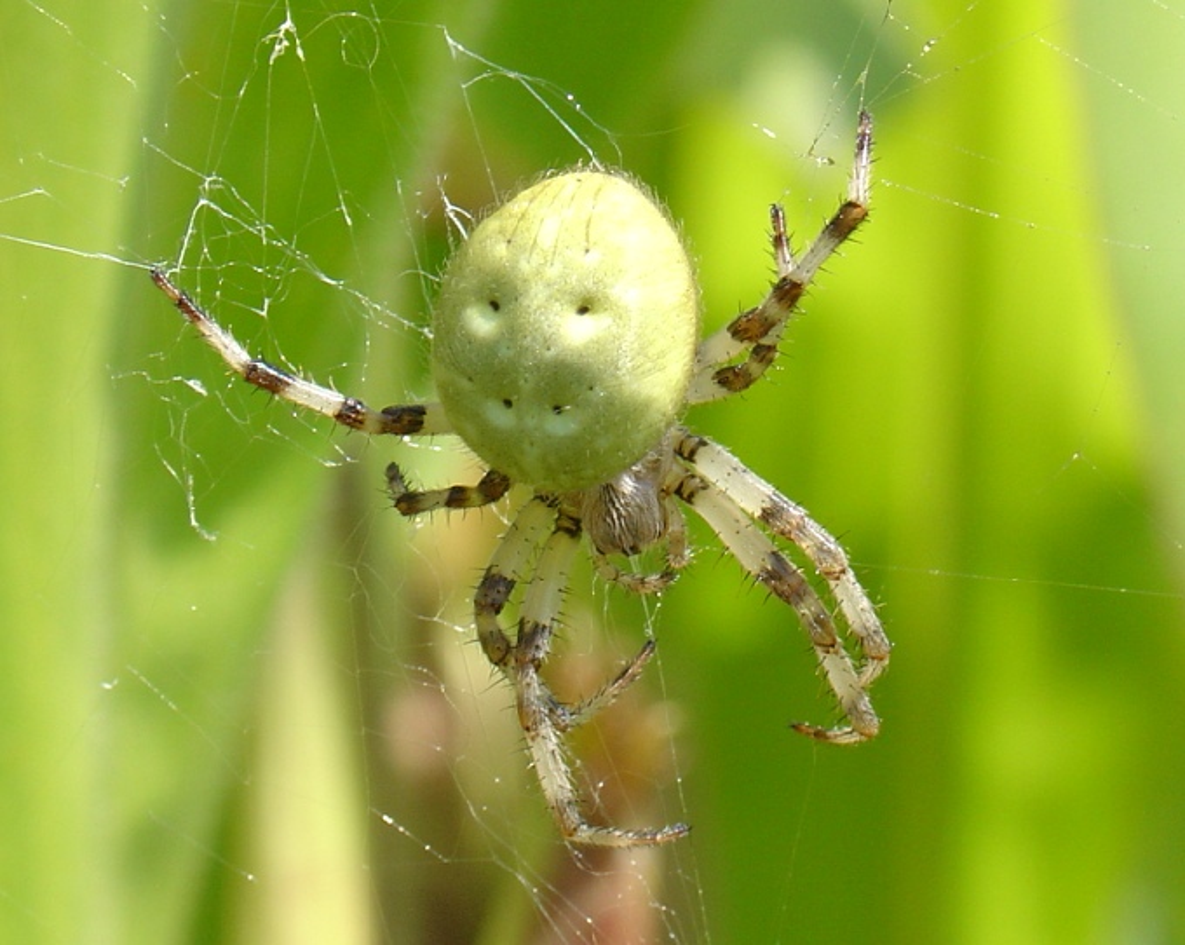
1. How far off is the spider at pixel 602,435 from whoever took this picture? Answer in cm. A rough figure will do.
The depth is 6 cm.
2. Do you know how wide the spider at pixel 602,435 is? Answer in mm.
I'd estimate 24 mm.
